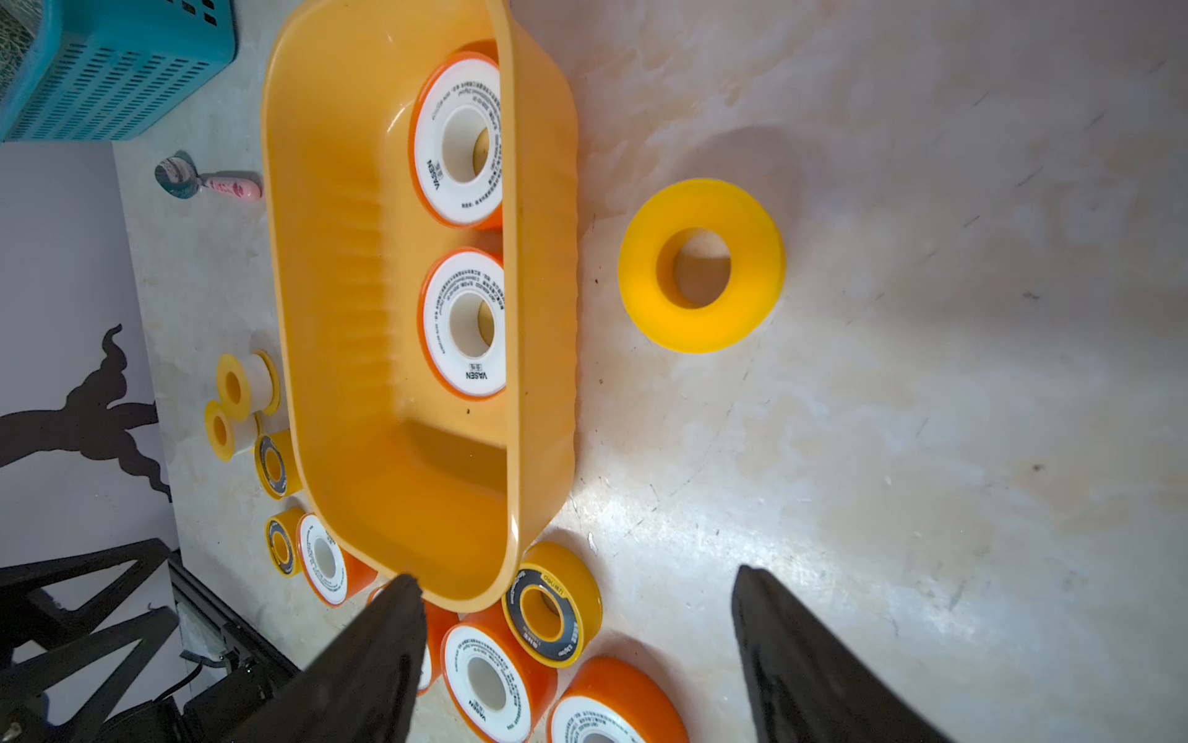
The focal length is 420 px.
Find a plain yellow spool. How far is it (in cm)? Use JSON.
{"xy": [711, 205], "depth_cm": 14.5}
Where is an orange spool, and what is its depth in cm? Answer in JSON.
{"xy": [616, 705], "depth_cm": 20.2}
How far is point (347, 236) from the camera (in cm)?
25.5
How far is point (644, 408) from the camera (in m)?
0.197
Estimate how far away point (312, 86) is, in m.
0.217
